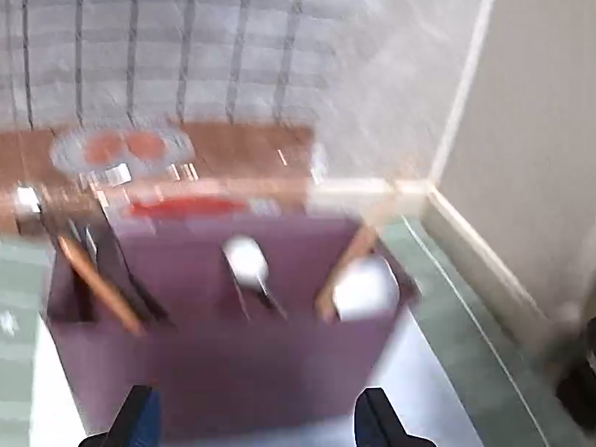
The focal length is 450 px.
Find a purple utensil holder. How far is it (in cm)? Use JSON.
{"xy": [222, 371], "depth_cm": 21.9}
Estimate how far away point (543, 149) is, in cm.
30.8
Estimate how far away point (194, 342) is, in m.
0.201
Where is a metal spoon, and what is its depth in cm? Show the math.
Location: (243, 255)
Opposite edges: (235, 235), (264, 305)
Apparent span = √((264 - 235)² + (305 - 235)²) = 76 px
Real span ≈ 4.4 cm
Distance = focal length × real span / apparent span = 450 × 4.4 / 76 = 26.1 cm
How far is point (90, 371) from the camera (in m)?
0.199
